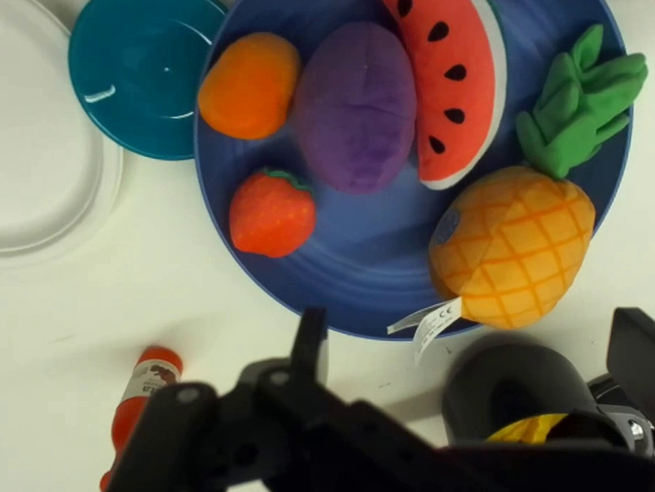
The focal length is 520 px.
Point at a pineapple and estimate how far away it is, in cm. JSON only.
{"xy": [513, 246], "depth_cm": 28.1}
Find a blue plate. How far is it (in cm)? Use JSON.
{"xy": [366, 261], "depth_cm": 36.4}
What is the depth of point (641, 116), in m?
0.34
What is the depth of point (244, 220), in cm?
30.0
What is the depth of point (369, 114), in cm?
25.8
